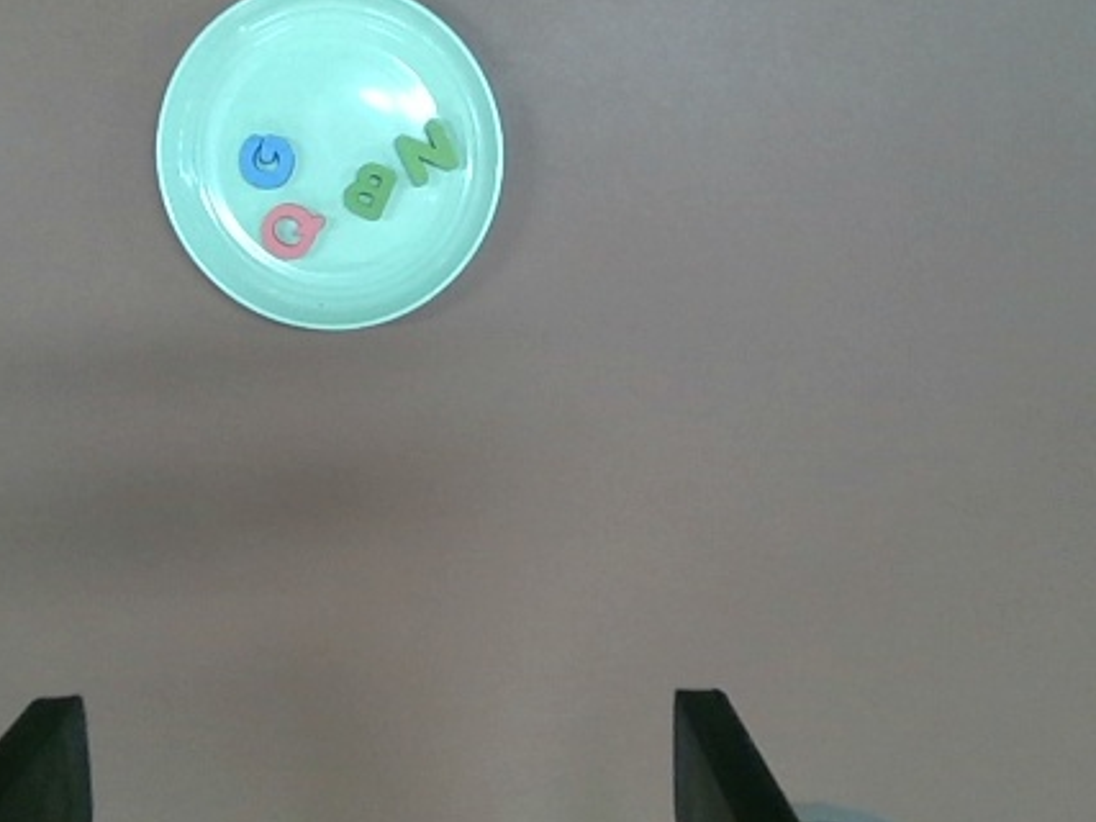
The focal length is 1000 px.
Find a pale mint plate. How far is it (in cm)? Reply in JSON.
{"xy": [329, 137], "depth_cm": 58.7}
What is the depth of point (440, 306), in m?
0.607
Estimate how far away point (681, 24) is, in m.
0.576
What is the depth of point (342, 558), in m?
0.636
